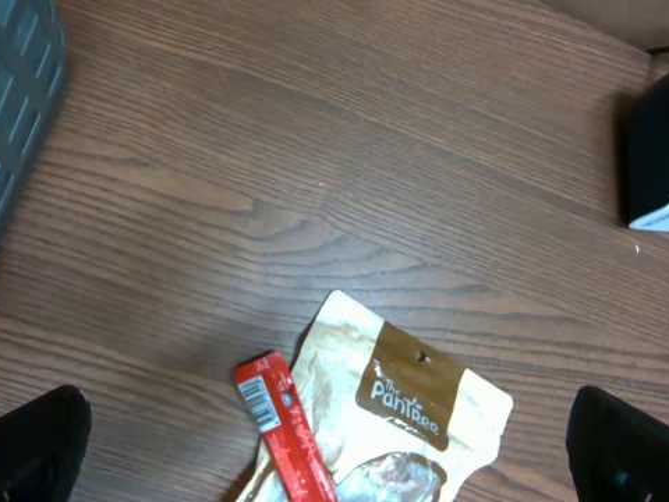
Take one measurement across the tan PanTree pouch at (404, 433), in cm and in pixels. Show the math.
Actual size: about 13.7 cm
Edges: (294, 367), (469, 473)
Size in the image = sqrt((469 - 294)^2 + (473 - 367)^2) = 205 px
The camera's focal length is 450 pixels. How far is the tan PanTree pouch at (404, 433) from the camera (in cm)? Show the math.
Depth = focal length * actual size / size in the image = 450 * 13.7 / 205 = 30.1 cm
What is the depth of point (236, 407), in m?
0.29
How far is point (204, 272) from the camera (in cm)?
29.8
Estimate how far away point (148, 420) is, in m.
0.28
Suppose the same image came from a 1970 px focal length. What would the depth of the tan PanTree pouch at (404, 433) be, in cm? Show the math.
Depth = focal length * actual size / size in the image = 1970 * 13.7 / 205 = 131.7 cm
